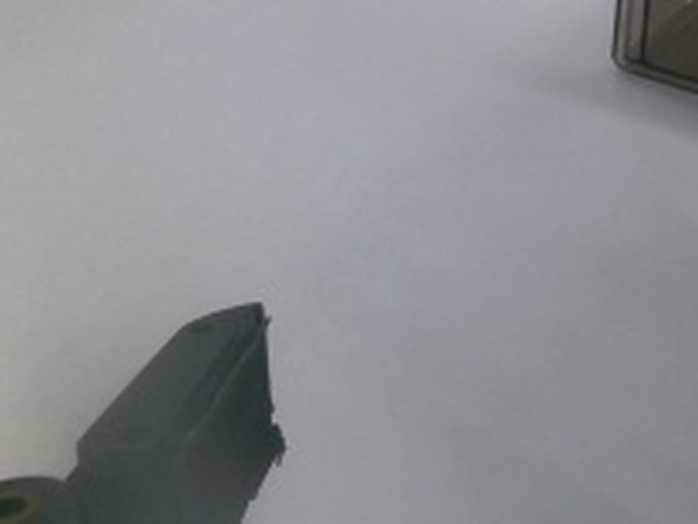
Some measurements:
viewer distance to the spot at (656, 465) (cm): 15
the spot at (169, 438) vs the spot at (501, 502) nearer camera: spot at (169, 438)
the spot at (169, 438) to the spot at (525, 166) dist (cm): 17
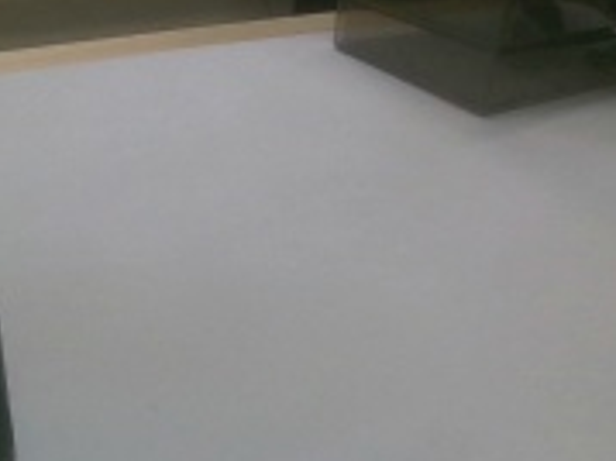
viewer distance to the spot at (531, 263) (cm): 29
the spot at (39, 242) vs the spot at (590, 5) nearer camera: spot at (39, 242)
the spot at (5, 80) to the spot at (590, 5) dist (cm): 32
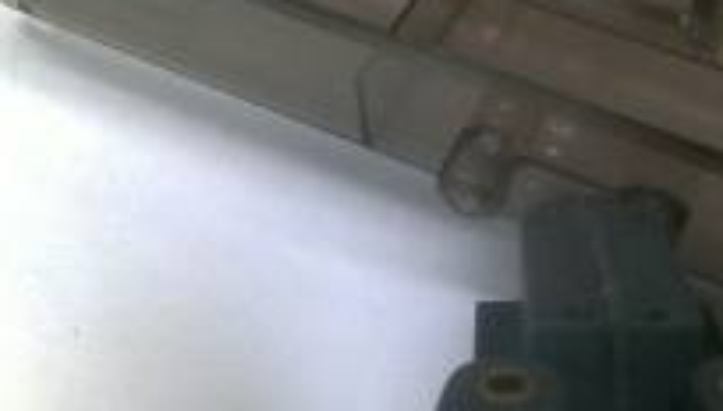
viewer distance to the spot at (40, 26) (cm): 16
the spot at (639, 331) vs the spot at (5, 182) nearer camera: spot at (639, 331)
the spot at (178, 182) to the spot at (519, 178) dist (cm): 6
